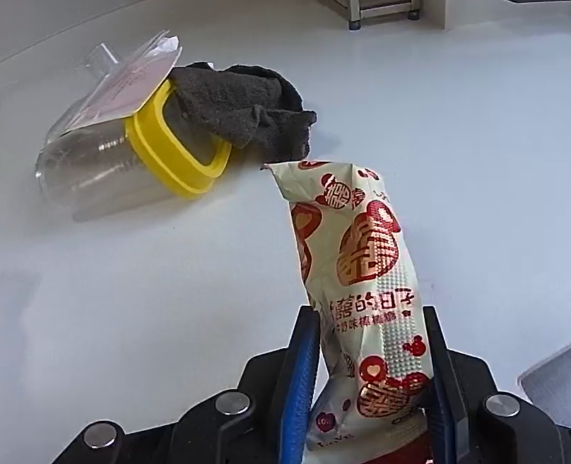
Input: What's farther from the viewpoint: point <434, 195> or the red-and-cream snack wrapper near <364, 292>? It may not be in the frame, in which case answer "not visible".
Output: Looks like point <434, 195>.
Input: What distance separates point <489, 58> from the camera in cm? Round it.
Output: Point <489, 58> sits about 33 centimetres away.
